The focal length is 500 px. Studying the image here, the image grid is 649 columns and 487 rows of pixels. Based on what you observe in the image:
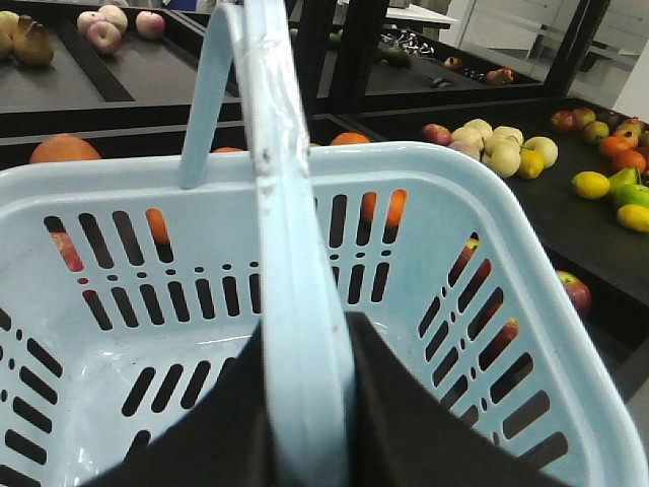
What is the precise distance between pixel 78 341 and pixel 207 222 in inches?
4.99

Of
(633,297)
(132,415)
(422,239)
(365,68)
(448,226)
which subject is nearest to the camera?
(448,226)

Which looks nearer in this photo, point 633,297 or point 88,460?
point 88,460

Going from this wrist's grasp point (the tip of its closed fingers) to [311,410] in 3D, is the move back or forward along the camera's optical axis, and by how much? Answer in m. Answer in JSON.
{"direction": "back", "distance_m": 0.039}

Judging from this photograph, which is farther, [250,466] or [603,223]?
[603,223]

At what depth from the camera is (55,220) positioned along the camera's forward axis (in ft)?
0.868

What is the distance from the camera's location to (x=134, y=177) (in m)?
0.251

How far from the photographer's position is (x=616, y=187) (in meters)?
1.121

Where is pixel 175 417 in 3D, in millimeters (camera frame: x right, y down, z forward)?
(-84, 120, 319)

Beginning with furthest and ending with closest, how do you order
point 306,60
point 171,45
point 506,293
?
point 171,45
point 306,60
point 506,293

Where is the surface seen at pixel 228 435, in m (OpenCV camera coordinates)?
(-0.011, 0.029, 0.070)

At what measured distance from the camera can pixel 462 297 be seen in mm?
286

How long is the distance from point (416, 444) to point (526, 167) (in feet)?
3.922

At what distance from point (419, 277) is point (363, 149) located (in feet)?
0.323

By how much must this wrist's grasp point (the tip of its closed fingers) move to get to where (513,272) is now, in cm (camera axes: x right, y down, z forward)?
(9.3, -0.9, 11.1)

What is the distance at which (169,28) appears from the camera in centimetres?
153.0

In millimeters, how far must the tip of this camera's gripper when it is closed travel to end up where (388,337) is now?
246

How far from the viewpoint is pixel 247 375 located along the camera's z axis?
8.7 cm

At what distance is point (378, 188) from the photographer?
0.899ft

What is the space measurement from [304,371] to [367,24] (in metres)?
1.072

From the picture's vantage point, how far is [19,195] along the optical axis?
0.247 metres

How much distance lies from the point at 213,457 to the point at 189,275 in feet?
0.813

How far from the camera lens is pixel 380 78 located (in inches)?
64.97

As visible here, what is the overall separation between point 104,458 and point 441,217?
0.790ft

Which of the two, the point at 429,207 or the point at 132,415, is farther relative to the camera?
the point at 132,415

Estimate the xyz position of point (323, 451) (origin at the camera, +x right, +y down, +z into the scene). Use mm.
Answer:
(2, 36, 81)

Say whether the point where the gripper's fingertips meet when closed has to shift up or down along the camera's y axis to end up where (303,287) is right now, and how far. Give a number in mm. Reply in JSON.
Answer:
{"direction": "up", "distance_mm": 18}
